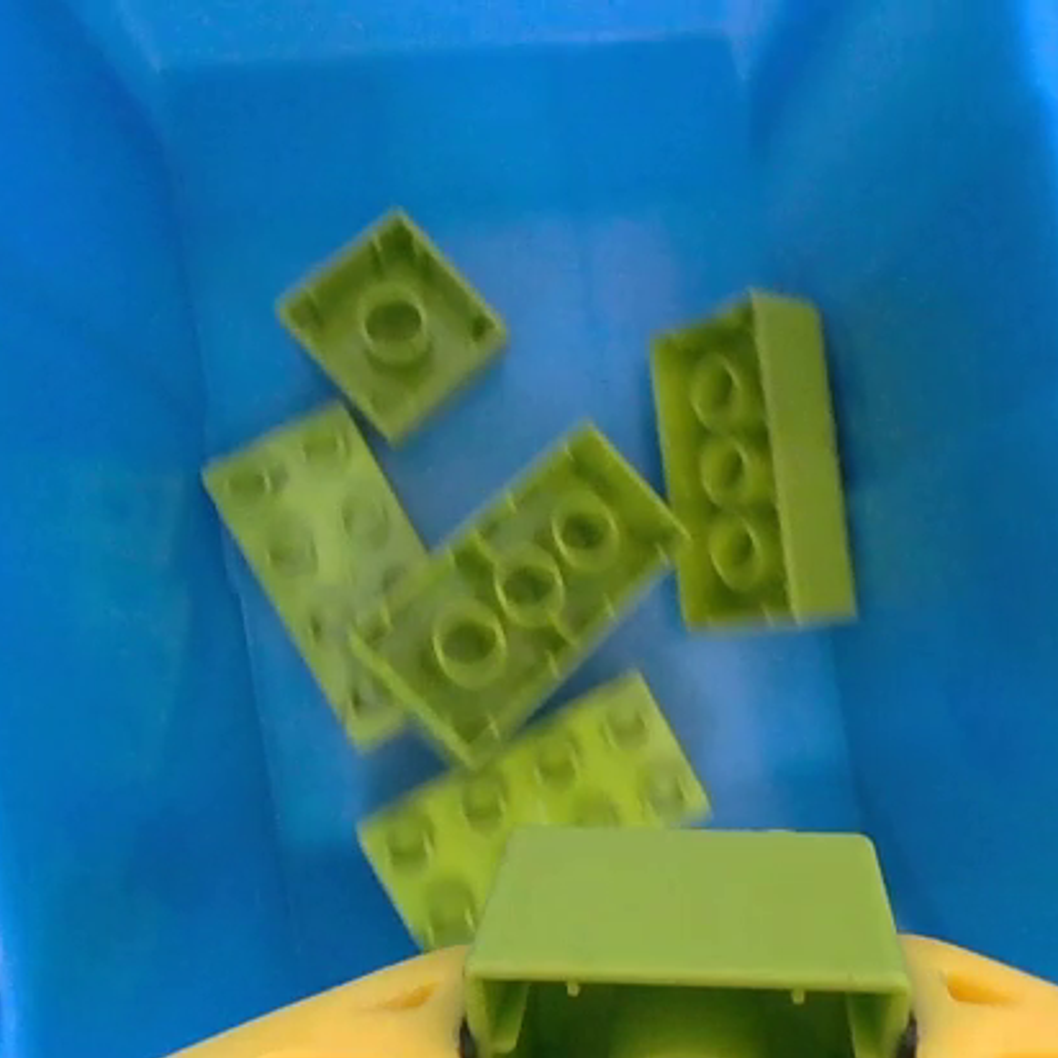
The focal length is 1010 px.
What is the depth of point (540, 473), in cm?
19.3
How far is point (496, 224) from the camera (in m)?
0.221
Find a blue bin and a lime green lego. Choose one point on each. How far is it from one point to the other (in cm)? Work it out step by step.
Blue bin: at (116, 781), depth ≈ 13.6 cm
Lime green lego: at (686, 1000), depth ≈ 7.7 cm
Difference in the image plane ≈ 7.7 cm
Depth difference = 13.6 − 7.7 = 5.9 cm
Distance = √(difference in the image plane² + depth difference²) = √(7.7² + 5.9²) = 9.7 cm
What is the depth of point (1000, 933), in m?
0.171
